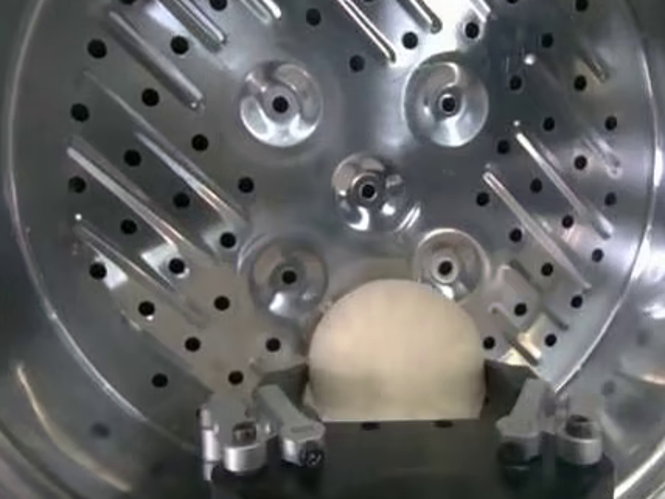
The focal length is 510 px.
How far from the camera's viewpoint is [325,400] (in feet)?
0.749

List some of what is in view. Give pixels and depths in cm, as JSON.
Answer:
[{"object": "perforated tray", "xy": [165, 173], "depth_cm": 21.7}]

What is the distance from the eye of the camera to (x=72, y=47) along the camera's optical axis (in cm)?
20.4

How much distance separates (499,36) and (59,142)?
0.185 m

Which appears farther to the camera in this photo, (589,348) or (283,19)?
(589,348)

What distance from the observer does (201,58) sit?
0.690ft

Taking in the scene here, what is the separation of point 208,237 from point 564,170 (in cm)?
16.4

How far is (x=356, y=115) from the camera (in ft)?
0.720

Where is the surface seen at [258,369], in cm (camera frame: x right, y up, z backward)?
(-3.3, -5.5, -23.9)

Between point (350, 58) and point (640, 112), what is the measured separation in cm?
13.7

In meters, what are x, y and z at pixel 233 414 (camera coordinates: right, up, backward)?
(-0.031, -0.052, -0.164)

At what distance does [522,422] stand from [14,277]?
0.188m

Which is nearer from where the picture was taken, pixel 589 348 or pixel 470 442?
pixel 470 442

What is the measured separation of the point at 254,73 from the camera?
0.213 metres

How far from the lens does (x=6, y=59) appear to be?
0.194 metres

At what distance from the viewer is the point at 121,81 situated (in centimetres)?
20.9

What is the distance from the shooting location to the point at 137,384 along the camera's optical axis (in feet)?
0.756

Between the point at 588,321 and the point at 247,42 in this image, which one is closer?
the point at 247,42
